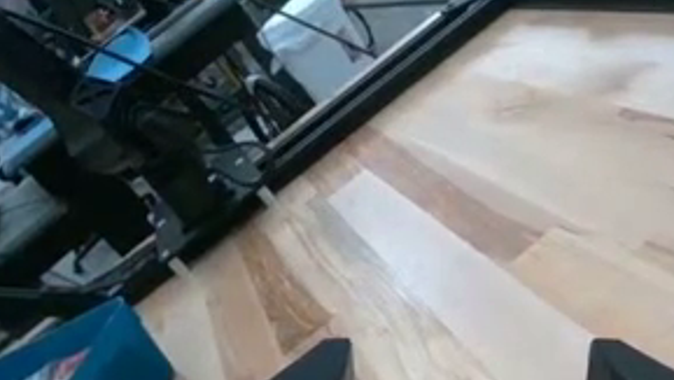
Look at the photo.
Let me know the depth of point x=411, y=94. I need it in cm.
81.7 cm
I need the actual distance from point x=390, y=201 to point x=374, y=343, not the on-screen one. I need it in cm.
18.4 cm
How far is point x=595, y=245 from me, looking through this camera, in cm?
40.1 cm
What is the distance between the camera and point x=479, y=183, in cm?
55.1 cm
